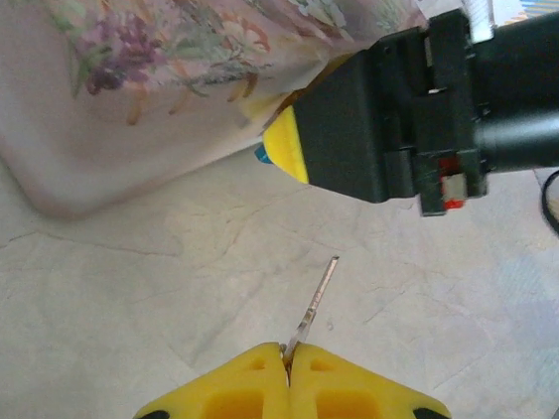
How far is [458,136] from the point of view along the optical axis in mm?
125

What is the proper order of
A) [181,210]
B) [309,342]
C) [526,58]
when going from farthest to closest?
[309,342] → [181,210] → [526,58]

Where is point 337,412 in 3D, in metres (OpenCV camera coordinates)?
(0.011, 0.038, 0.071)

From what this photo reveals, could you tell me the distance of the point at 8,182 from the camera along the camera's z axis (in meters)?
0.157

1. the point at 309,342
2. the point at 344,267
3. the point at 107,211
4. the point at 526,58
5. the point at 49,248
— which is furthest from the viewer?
the point at 344,267

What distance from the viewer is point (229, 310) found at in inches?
7.81

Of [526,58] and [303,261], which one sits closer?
[526,58]

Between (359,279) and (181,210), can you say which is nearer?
(181,210)

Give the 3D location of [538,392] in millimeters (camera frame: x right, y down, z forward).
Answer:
(267, 189, 387)

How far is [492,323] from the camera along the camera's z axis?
1.233 ft

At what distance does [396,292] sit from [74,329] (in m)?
0.221

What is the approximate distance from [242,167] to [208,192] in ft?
0.106

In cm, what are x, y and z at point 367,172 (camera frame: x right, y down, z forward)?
(3.5, -1.5, 15.3)

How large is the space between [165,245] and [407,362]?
19.2 cm

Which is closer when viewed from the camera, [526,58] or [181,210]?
[526,58]

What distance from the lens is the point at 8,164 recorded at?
15.6 cm

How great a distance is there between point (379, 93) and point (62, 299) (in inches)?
5.76

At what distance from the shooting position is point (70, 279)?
15.8cm

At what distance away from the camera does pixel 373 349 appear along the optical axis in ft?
0.839

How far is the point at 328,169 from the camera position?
0.166 m

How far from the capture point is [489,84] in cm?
13.1

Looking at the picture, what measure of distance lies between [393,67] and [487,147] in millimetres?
44

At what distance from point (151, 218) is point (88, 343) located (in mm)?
62
